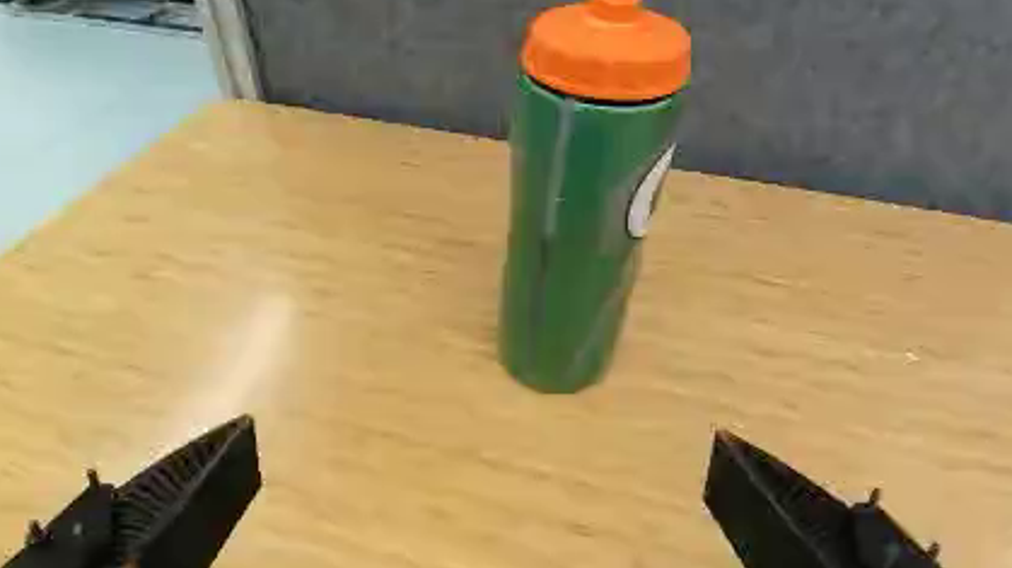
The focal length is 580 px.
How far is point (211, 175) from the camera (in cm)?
51.5
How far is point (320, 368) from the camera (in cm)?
36.2
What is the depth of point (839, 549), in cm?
12.6
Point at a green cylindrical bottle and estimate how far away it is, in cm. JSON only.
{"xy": [607, 64], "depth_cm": 21.9}
